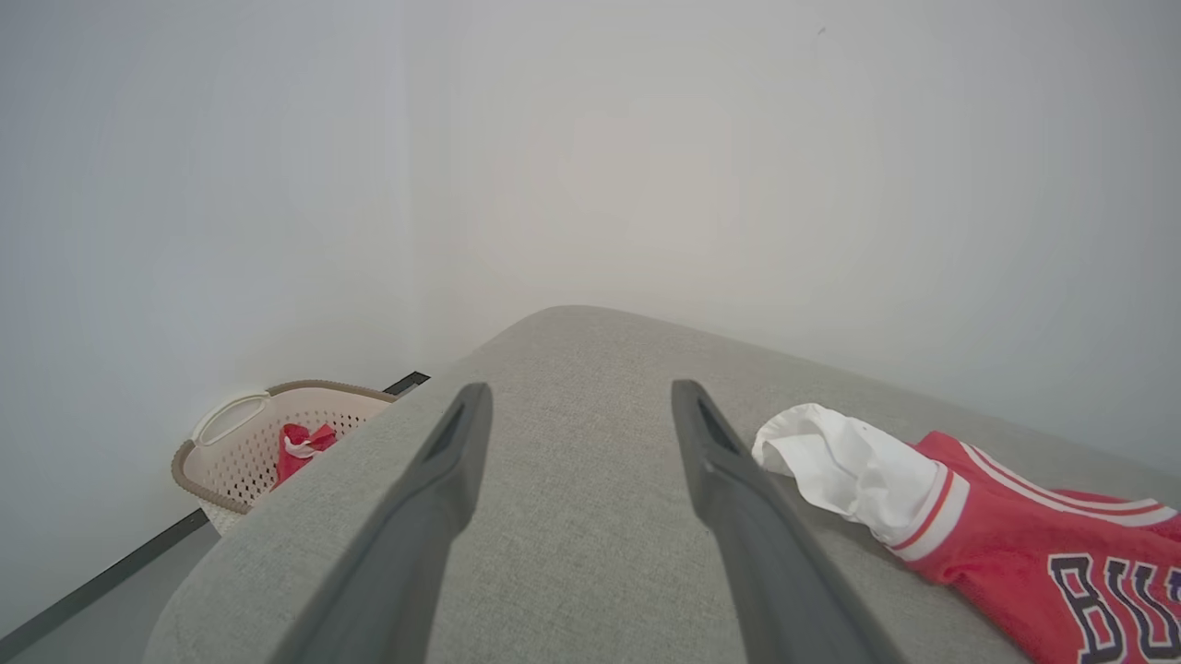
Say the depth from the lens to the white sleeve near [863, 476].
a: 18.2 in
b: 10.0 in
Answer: b
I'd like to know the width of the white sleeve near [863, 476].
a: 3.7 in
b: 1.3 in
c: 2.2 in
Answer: c
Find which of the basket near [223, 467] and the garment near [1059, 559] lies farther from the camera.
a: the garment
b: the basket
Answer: b
